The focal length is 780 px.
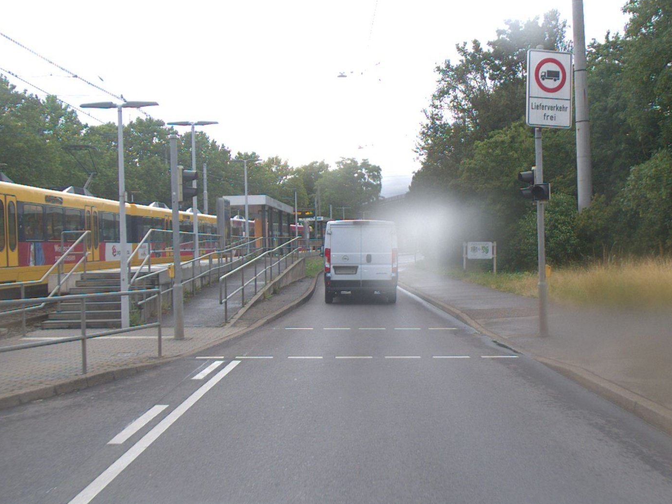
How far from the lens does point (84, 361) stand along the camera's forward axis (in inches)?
394

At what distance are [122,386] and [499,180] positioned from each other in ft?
84.8

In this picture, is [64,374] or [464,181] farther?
[464,181]

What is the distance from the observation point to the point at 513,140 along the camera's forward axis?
3212 cm

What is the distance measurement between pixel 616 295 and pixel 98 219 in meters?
21.5

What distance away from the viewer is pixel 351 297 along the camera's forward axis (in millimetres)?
22758

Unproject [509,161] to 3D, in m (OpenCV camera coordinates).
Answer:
(7.35, -3.64, 32.86)

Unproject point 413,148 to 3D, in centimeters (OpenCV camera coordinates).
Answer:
(424, -538, 4256)

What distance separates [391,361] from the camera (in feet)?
33.3

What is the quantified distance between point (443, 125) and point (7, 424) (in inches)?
1470

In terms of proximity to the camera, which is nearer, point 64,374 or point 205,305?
point 64,374

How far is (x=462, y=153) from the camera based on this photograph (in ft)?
132

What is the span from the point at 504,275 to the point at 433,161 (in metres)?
17.6

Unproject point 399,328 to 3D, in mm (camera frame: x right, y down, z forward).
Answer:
(1176, 1351, 14491)

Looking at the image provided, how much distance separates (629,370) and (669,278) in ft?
24.4

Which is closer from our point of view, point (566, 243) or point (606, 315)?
point (606, 315)

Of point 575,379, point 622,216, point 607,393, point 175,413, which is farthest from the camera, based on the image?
point 622,216

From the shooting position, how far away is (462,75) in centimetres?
4163

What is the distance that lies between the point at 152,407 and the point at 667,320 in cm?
927

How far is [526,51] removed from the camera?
1303 cm

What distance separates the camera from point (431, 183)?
4321 centimetres

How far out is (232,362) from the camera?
401 inches

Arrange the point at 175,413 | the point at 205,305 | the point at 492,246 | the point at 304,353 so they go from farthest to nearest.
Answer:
the point at 492,246
the point at 205,305
the point at 304,353
the point at 175,413
